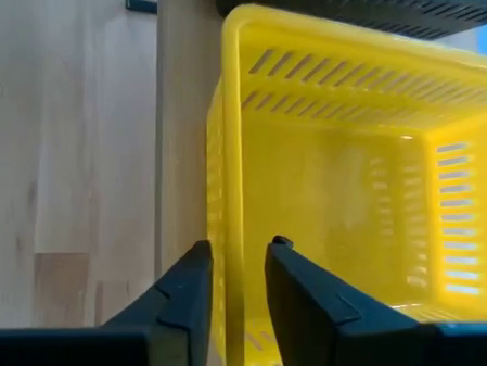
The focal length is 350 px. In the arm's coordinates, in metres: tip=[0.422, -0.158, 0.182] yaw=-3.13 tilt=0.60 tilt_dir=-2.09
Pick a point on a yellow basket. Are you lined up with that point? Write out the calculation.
Yellow basket: pixel (363, 204)
Where the gripper would land, going straight down: (144, 250)
Offset right in the picture ≈ 0.104 m
Offset up in the picture ≈ 0.028 m
Picture right, in the arm's axes = (cos(yaw), sin(yaw)) = (cos(-3.13), sin(-3.13)) = (-1.000, -0.012)
Picture up, in the arm's axes = (-sin(yaw), cos(yaw)) = (0.012, -1.000)
Move = offset right * picture right + offset up * picture up = 0.104 * (-1.000, -0.012) + 0.028 * (0.012, -1.000) = (-0.104, -0.029) m
Target = tip + move = (0.422, -0.158) + (-0.104, -0.029) = (0.318, -0.187) m
Length of the move = sqrt((-0.104)^2 + (-0.029)^2) = 0.108 m
Lined up (within 0.02 m)? 0.108 >= 0.02, so no
